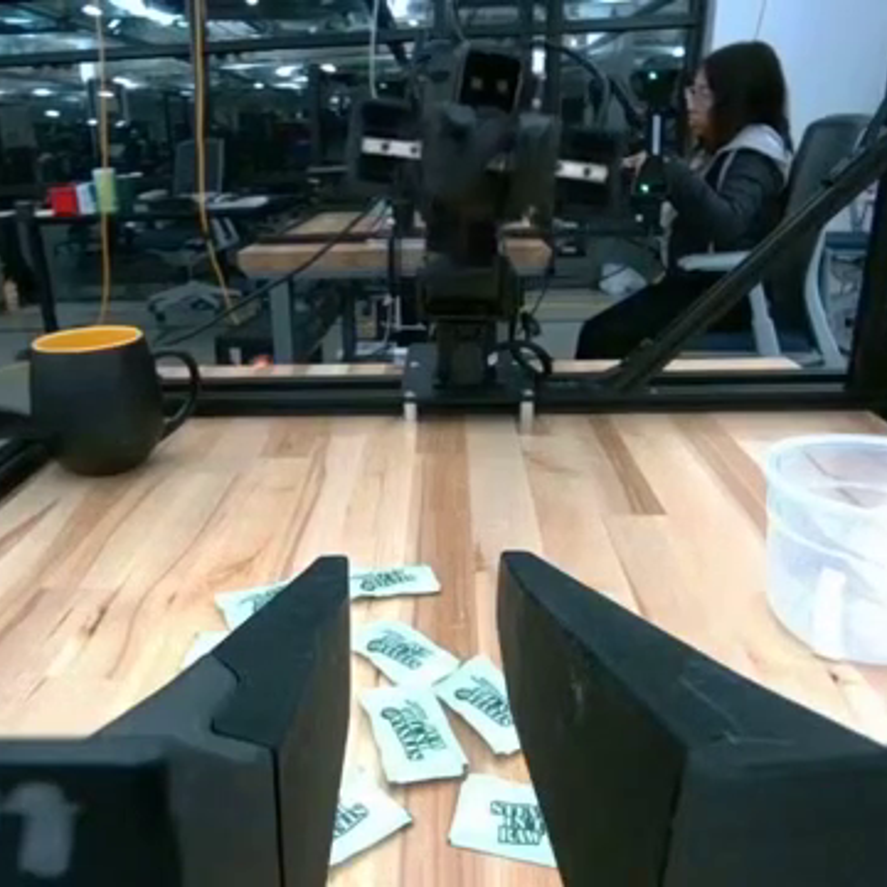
The true width of the packet at (415,740) is 32 millimeters.
